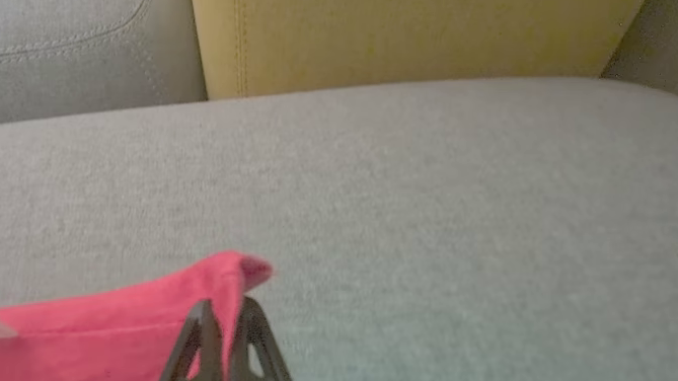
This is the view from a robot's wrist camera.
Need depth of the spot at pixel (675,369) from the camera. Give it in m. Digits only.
0.172
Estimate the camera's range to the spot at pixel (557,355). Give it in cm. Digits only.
16.8
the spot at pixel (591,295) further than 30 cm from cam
No.
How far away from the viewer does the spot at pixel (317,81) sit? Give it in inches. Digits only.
14.4
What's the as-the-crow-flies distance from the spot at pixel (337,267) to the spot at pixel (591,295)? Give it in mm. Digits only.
85
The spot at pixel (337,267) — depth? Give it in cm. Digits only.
18.0
